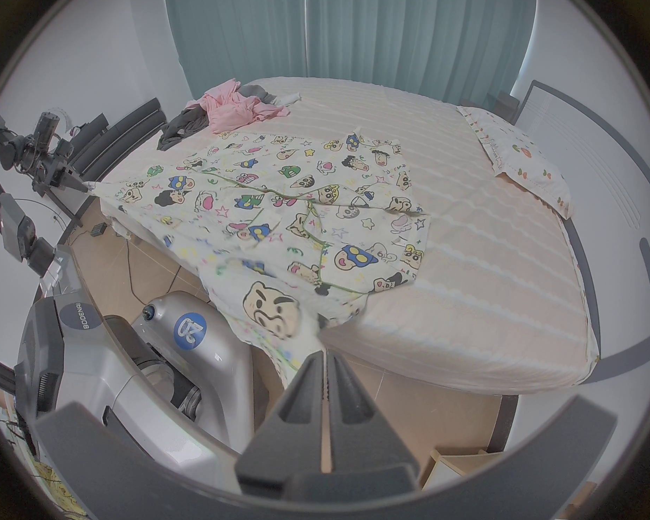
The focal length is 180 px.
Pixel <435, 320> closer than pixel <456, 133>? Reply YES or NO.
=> YES
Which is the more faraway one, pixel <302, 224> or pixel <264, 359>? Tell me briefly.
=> Pixel <264, 359> lies farther out.
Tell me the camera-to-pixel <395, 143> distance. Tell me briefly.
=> 16.2 inches or so.
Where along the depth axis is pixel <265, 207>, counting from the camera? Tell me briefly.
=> About 11.4 inches from the camera.
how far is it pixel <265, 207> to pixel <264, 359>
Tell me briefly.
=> roughly 19.7 inches
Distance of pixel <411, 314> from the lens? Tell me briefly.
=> About 9.0 inches from the camera.
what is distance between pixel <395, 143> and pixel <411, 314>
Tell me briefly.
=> Straight line: 16.9 inches.
